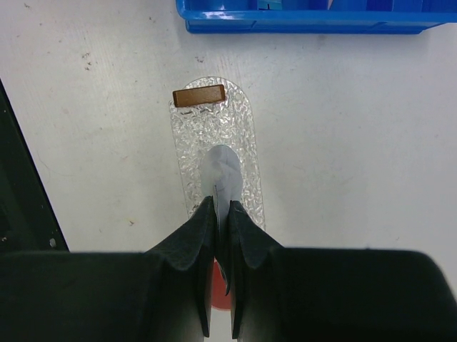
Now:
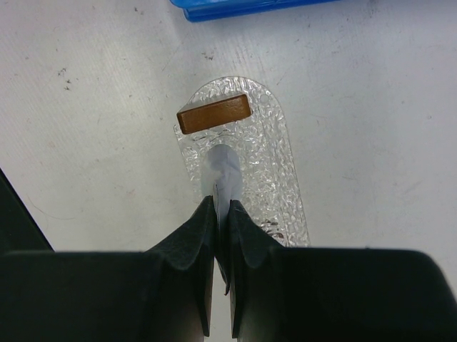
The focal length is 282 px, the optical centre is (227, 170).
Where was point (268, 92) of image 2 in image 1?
[241, 92]
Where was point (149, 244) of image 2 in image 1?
[132, 205]
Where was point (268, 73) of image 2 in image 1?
[243, 78]
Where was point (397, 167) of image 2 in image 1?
[335, 163]
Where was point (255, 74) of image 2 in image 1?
[233, 77]
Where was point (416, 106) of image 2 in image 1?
[350, 117]
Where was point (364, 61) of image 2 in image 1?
[313, 79]
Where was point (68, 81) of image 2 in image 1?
[89, 63]
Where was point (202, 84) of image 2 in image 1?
[192, 79]
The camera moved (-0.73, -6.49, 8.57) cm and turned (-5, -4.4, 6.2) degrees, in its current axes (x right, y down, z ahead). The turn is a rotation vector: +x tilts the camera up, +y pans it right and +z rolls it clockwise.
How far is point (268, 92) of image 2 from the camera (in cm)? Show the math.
In image 1: (241, 92)
Lens distortion: small
With the camera's turn undone = (241, 92) rotated by (5, 4.4, -6.2) degrees = (253, 62)
Parallax in y = 62 − 92 = -30 px
Pixels from centre = 62 − 170 = -108 px
Depth = (focal length × move down − pixels from centre × move ahead) ÷ parallax = (282 × (-6.49) − (-108) × 8.57) ÷ (-30) = (-1830.18 − (-925.56)) ÷ (-30) = -904.62 ÷ (-30) = 30.2 cm
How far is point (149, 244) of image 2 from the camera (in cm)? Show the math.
In image 1: (132, 205)
Lens distortion: small
With the camera's turn undone = (132, 205) rotated by (5, 4.4, -6.2) degrees = (159, 188)
Parallax in y = 188 − 244 = -56 px
Pixels from centre = 188 − 170 = 18 px
Depth = (focal length × move down − pixels from centre × move ahead) ÷ parallax = (282 × (-6.49) − 18 × 8.57) ÷ (-56) = (-1830.18 − 154.26) ÷ (-56) = -1984.44 ÷ (-56) = 35.4 cm
